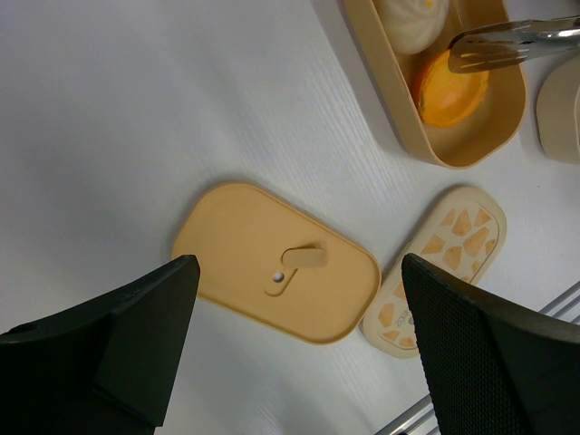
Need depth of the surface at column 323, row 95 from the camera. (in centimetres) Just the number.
28.0
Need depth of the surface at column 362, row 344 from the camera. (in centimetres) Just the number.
35.9
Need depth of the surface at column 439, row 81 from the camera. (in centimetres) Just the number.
27.8
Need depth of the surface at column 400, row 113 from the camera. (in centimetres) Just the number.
28.2
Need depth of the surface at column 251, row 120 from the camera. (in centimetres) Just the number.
26.8
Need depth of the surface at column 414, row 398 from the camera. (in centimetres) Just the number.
40.4
